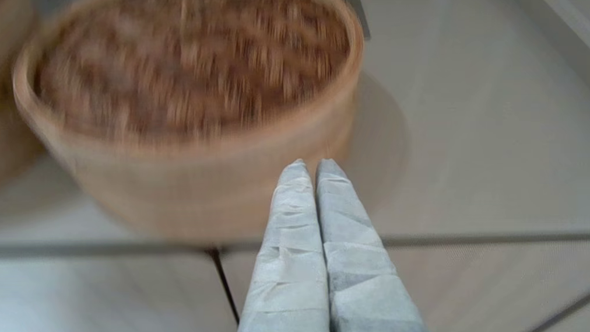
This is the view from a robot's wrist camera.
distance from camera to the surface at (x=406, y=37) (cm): 50.3
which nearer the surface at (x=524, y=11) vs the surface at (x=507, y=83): surface at (x=507, y=83)
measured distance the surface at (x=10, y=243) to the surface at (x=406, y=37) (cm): 49.1
